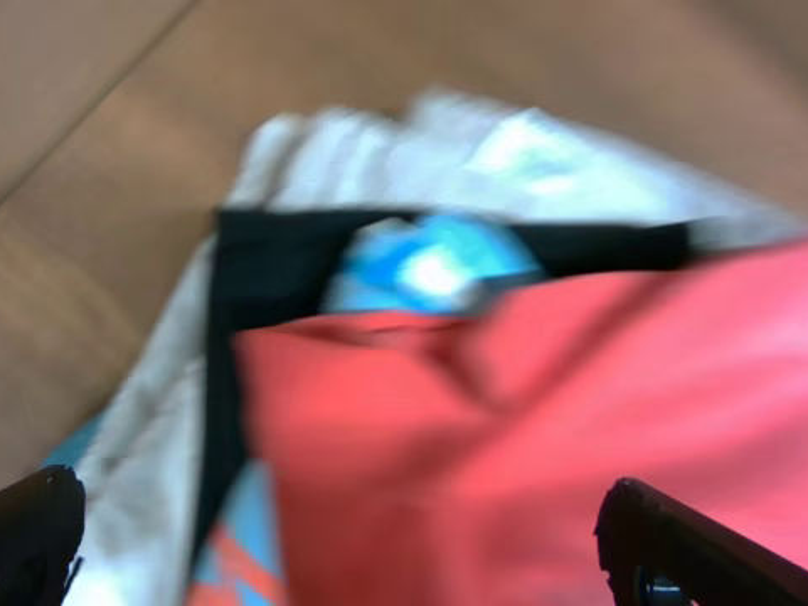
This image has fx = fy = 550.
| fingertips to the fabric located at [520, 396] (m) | 0.087 |
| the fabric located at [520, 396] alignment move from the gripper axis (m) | right 0.053, then down 0.024 |
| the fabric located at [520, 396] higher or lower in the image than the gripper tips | higher |
